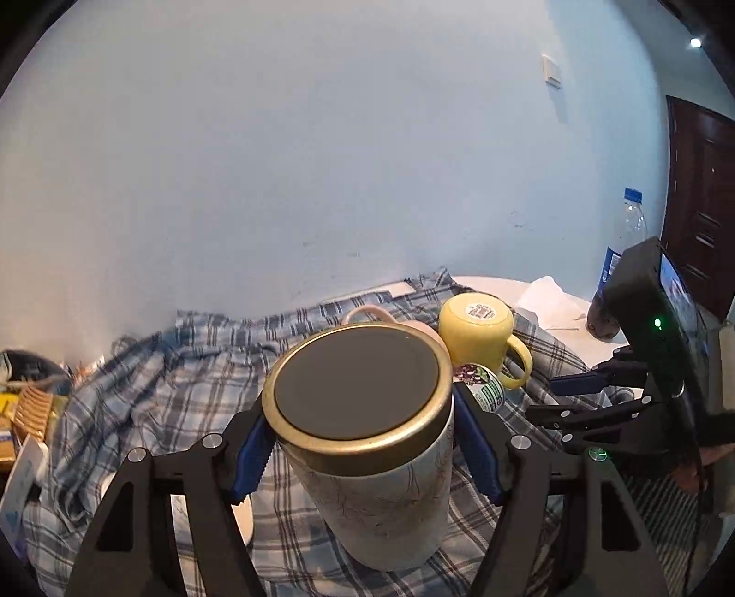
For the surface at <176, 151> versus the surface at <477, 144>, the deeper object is the surface at <477, 144>.
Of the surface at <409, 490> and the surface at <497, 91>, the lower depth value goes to the surface at <409, 490>.
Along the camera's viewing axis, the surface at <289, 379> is 11cm out.
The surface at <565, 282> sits 87cm from the camera.
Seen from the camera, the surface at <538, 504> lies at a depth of 5cm.
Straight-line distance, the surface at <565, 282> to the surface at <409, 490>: 108cm.
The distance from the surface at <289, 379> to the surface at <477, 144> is 60cm.
